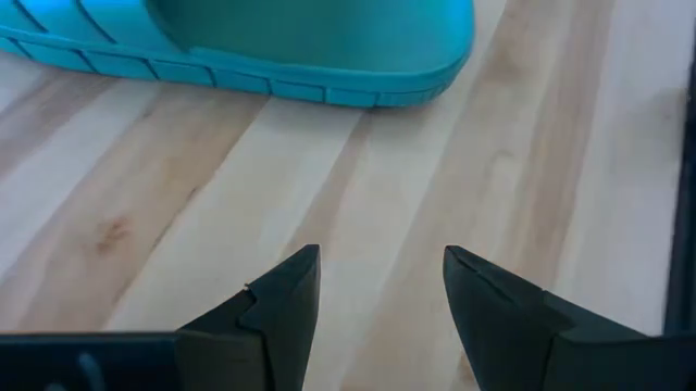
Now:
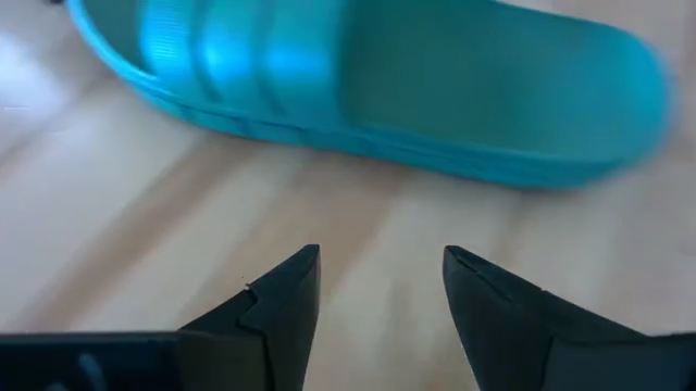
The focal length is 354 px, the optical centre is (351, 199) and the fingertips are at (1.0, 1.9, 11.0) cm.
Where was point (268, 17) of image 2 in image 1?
out of view
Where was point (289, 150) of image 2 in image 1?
[141, 85]
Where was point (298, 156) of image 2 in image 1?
[150, 91]
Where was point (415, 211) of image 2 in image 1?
[267, 141]
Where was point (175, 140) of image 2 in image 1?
[18, 78]
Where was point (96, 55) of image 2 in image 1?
out of view
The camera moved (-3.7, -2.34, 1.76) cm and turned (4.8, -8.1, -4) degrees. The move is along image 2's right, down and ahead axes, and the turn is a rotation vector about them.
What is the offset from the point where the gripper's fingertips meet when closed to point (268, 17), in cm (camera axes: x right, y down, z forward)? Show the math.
In image 1: out of view, so can't triangulate
Depth by eye ~ 12.3 cm
Right of the camera = (x - centre x) * depth / focal length = (268 - 351) * 12.3 / 354 = -2.9 cm
Down from the camera = (y - centre y) * depth / focal length = (17 - 199) * 12.3 / 354 = -6.3 cm
Offset = (right, down, depth) - fingertips = (-2.9, -6.3, 12.3) - (1.0, 1.9, 11.0) = (-3.9, -8.2, 1.3) cm
Between the fingers? no
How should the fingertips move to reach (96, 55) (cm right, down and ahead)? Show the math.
In image 1: out of view, so can't triangulate
Depth by eye ~ 17.6 cm
Right of the camera ~ -12.9 cm
Down from the camera ~ -7.3 cm
Offset = (right, down, depth) - fingertips = (-12.9, -7.3, 17.6) - (1.0, 1.9, 11.0) = (-13.9, -9.2, 6.6) cm
Between the fingers? no
